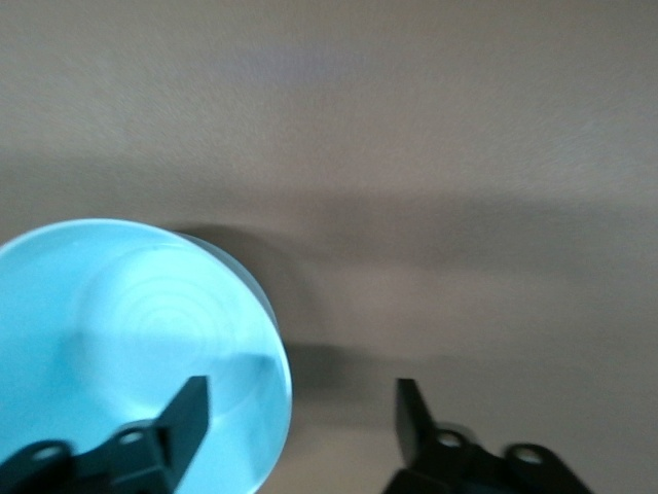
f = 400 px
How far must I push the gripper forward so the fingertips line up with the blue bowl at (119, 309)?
1.0 cm
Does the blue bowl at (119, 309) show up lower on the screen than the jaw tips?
no
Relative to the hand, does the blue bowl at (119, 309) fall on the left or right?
left
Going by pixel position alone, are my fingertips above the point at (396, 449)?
yes
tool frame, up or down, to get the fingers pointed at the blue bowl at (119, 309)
up
